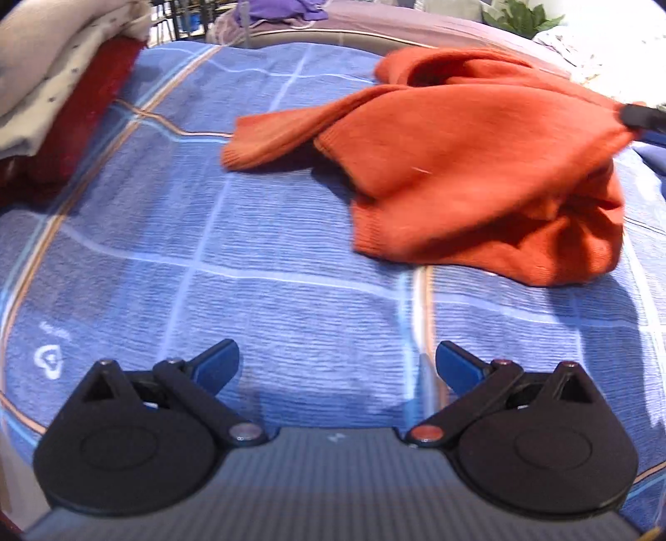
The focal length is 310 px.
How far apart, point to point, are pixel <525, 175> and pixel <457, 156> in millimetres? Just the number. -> 46
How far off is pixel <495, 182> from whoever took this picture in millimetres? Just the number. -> 167
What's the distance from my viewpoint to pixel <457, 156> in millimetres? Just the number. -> 174
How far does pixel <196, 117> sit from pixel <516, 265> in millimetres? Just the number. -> 361
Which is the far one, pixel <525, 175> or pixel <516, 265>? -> pixel <516, 265>
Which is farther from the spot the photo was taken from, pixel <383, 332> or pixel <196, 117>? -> pixel <196, 117>
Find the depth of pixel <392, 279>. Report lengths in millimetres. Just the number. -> 205
